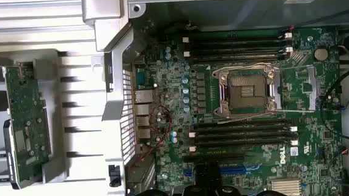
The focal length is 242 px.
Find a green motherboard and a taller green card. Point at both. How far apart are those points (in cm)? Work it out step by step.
Green motherboard: at (170, 83), depth ≈ 35.8 cm
Taller green card: at (26, 117), depth ≈ 31.8 cm
Difference in the image plane ≈ 19.4 cm
Depth difference = 35.8 - 31.8 = 4.0 cm
Total distance = √(difference in the image plane² + depth difference²) = √(19.4² + 4.0²) = 19.8 cm
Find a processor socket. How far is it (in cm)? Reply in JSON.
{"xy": [246, 90], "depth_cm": 35.7}
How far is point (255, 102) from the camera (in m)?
0.357
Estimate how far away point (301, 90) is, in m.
0.358
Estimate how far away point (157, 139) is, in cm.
35.0
